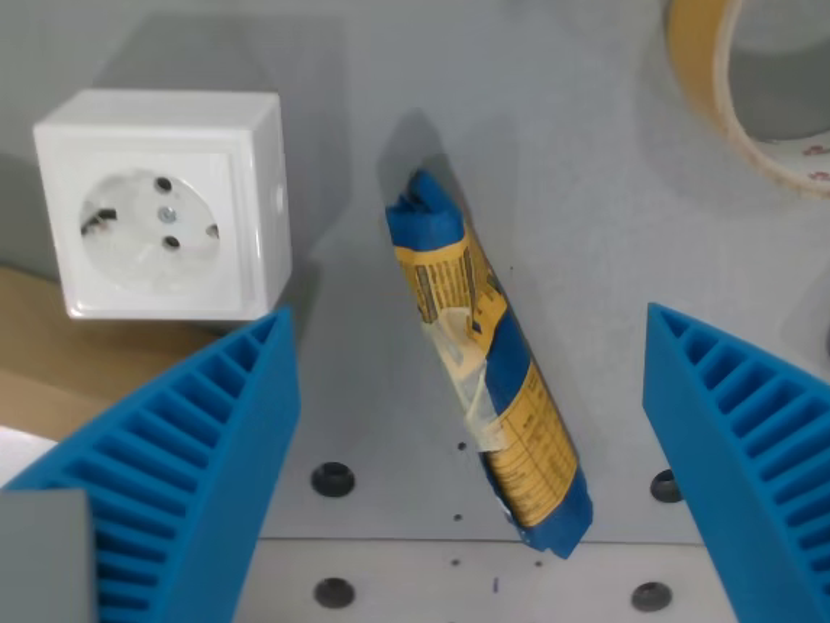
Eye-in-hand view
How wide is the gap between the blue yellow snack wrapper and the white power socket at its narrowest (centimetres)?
3.3

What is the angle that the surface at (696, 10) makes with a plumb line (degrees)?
0

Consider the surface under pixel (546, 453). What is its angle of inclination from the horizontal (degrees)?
53

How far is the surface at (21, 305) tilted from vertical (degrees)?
3

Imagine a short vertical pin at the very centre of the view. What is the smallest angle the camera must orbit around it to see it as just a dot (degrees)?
26

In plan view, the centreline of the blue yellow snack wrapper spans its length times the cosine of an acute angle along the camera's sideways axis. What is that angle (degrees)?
65

